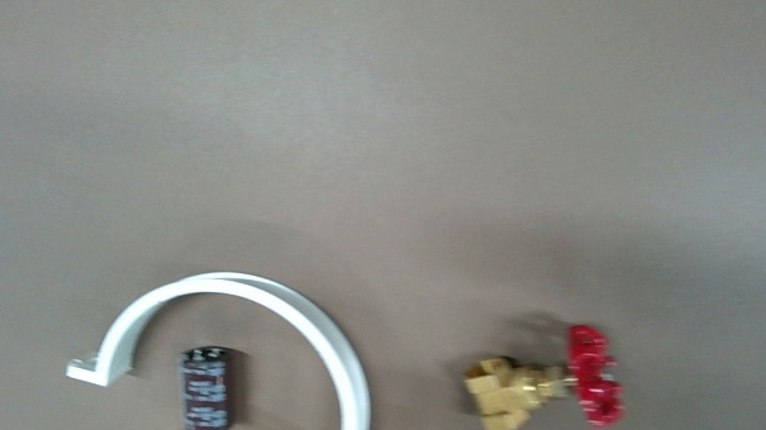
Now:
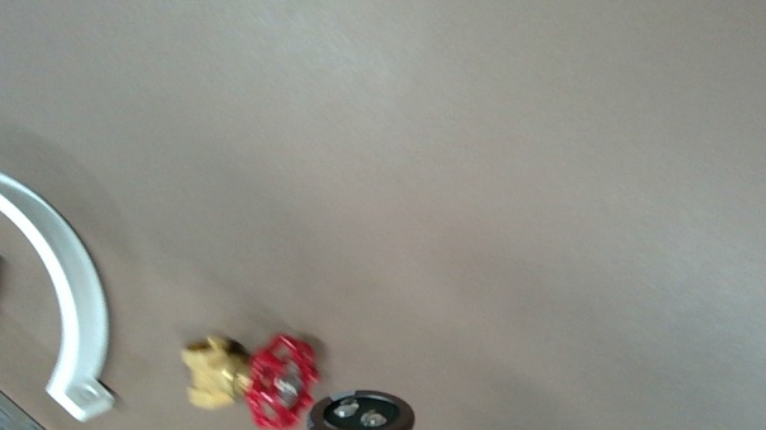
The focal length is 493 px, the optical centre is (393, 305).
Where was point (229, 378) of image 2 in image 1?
[531, 390]
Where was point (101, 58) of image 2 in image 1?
[307, 125]
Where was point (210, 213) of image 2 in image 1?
[449, 234]
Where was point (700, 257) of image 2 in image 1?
out of view
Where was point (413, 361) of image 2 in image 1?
[707, 311]
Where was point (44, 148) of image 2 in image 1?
[268, 232]
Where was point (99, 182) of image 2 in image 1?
[328, 245]
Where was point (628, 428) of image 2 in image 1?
out of view
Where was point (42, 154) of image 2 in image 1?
[267, 239]
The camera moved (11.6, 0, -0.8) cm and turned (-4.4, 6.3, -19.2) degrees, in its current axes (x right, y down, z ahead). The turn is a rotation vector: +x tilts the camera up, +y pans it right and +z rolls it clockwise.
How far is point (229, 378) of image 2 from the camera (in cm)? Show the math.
In image 1: (531, 390)
Lens distortion: small
Corrected for the turn = (531, 390) rotated by (4.4, -6.3, 19.2) degrees = (446, 381)
Disparity in x = 446 - 229 = 217 px
Pixels from centre = 446 - 393 = 53 px
Depth = (focal length · move right - pixels from centre · move ahead) / disparity = (493 · 11.6 - 53 · (-0.8)) / 217 = (5718.8 - (-42.4)) / 217 = 5761.2 / 217 = 26.5 cm
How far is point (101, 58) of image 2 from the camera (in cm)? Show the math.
In image 1: (307, 125)
Lens distortion: small
Corrected for the turn = (307, 125) rotated by (4.4, -6.3, 19.2) degrees = (322, 49)
Disparity in x = 322 - 101 = 221 px
Pixels from centre = 322 - 393 = -71 px
Depth = (focal length · move right - pixels from centre · move ahead) / disparity = (493 · 11.6 - (-71) · (-0.8)) / 221 = (5718.8 - 56.8) / 221 = 5662 / 221 = 25.6 cm
